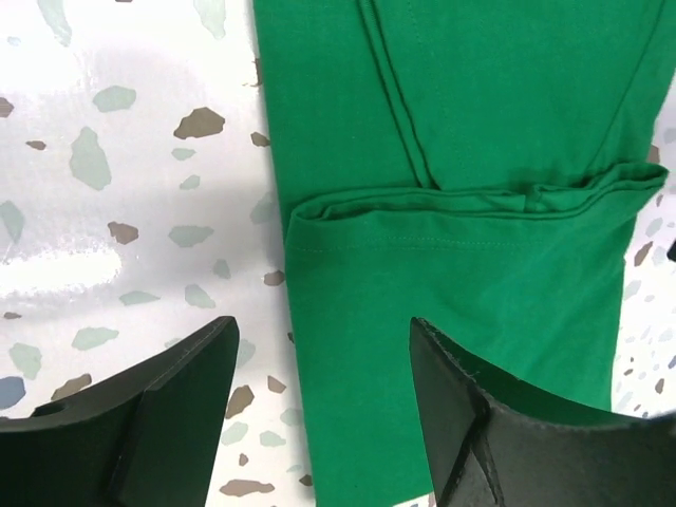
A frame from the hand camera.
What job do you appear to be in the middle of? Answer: I seem to be handling or folding a piece of fabric laid out on a flat surface.
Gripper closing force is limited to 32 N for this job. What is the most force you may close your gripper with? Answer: I may close my gripper with at most 32 N.
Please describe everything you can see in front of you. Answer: A green piece of fabric, possibly a garment, lies on a white surface speckled with grey-green and brown terrazzo-style patches. Part of the fabric is folded, with a stitched hem running across it. Two dark gripper fingers reach in from the bottom of the view, and light reflects off the surface on the left.
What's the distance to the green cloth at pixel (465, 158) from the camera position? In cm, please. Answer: 19.3 centimetres.
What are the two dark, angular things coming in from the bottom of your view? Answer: They are the fingers of my gripper.
